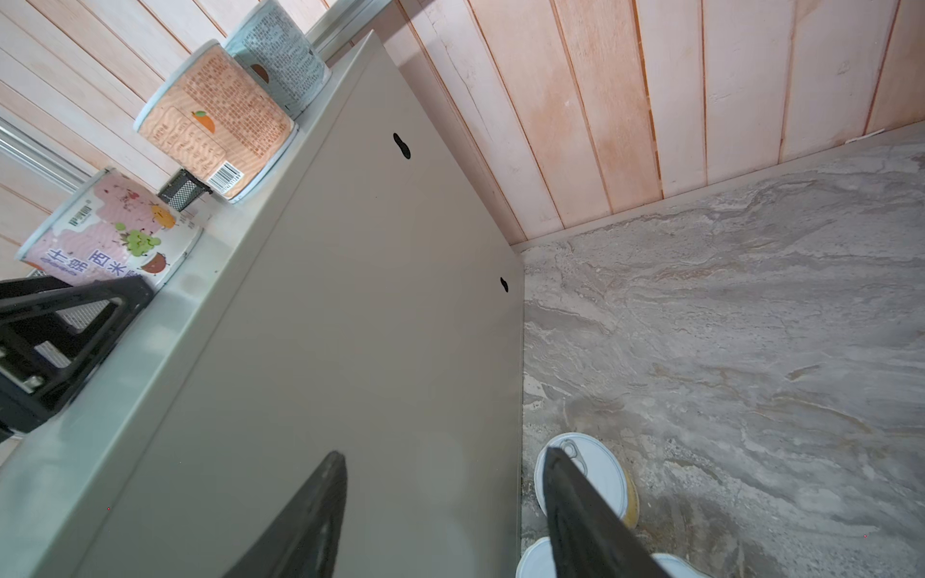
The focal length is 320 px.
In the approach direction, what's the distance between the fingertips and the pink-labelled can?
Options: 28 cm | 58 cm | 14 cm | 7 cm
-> 14 cm
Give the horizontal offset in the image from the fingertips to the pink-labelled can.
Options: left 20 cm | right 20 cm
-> left 20 cm
